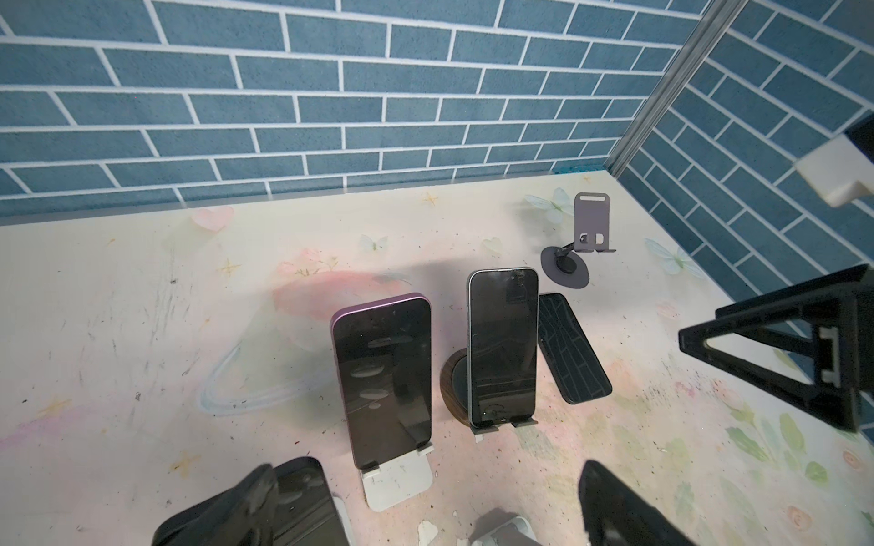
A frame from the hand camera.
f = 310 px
How far is the pale-edged phone at (502, 290) laterally from where the fingertips are in meters?
Answer: right: 0.069
Vertical offset of the white stand at (402, 476) w.r.t. gripper axis, tool frame. Report lengths in meters.
Answer: down: 0.195
Is the pale-edged phone at (502, 290) still farther away than 0.09 m along the line the tool tip is pointing? Yes or no?
Answer: yes
The purple phone at (380, 332): still ahead of the fingertips after they advance 0.057 m in the direction they face? Yes or no?
Answer: yes
From the wrist camera, does the white stand at (402, 476) show up left or right of the gripper?
Answer: left
If I wanted my jaws lined up with the purple phone at (380, 332), how far would I slide sideways in meters?
Answer: left: 0.032
